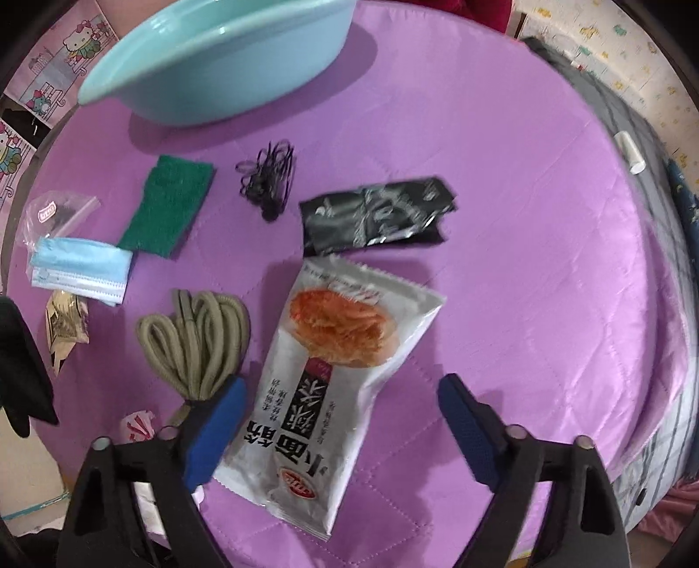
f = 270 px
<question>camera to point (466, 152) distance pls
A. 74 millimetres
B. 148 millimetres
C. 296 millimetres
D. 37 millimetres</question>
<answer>B.</answer>
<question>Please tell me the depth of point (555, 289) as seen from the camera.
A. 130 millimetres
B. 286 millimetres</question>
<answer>A.</answer>
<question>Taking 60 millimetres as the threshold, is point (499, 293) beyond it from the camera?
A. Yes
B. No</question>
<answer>A.</answer>
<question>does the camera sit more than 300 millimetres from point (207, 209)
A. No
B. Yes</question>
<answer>A.</answer>
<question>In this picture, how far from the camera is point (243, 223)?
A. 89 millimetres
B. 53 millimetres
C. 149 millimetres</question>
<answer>C.</answer>
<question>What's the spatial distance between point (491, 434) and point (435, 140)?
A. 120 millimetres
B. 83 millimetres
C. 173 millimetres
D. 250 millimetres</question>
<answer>C.</answer>
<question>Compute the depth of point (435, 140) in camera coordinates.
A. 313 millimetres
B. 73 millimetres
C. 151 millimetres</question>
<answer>C.</answer>
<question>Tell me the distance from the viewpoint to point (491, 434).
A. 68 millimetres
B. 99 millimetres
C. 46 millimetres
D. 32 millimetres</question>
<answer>A.</answer>
